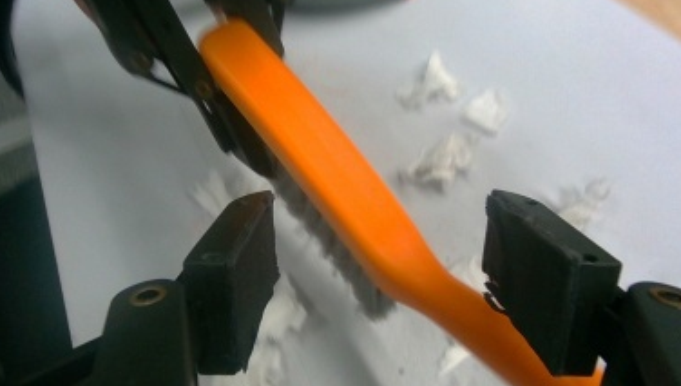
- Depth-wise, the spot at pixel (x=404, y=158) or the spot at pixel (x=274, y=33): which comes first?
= spot at pixel (x=274, y=33)
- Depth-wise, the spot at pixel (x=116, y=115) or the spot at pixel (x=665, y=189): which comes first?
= spot at pixel (x=665, y=189)
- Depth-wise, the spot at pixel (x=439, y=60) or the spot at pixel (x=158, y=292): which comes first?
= spot at pixel (x=158, y=292)
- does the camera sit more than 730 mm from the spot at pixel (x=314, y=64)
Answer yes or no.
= No
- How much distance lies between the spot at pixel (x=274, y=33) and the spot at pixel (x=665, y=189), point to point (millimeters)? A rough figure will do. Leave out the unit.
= 270
